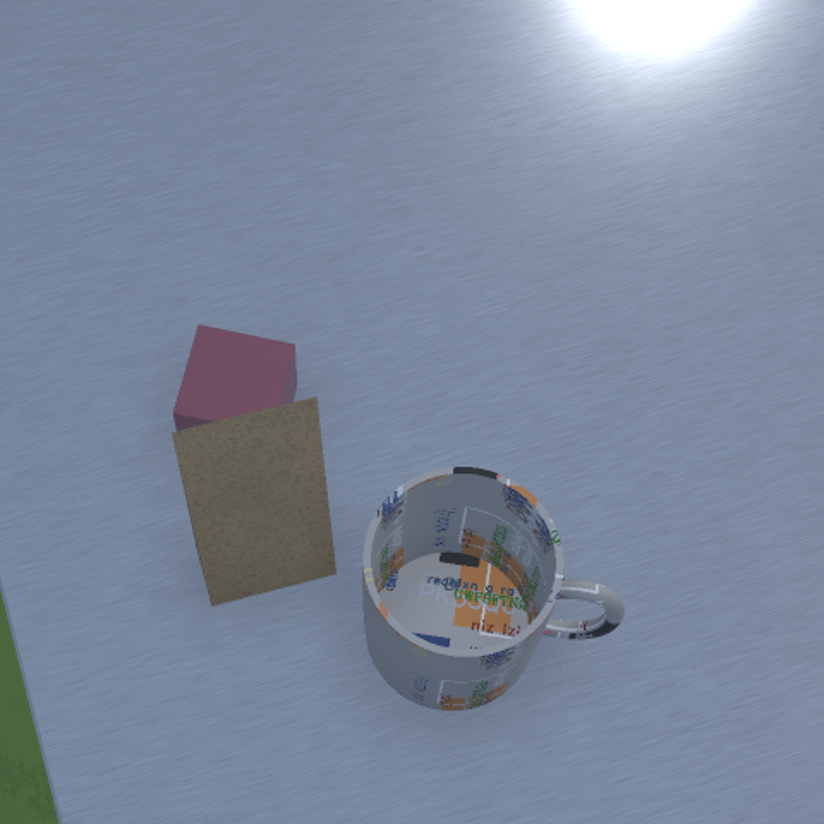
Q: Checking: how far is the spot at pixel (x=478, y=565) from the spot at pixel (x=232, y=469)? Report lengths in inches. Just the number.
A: 7
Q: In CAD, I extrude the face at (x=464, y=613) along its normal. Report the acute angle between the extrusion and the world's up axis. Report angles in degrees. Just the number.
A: 0
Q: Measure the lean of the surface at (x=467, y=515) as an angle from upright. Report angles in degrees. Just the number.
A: 1
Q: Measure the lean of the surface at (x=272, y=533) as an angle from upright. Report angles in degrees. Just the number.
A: 12
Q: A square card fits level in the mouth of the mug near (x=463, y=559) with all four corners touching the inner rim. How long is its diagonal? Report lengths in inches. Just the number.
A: 4
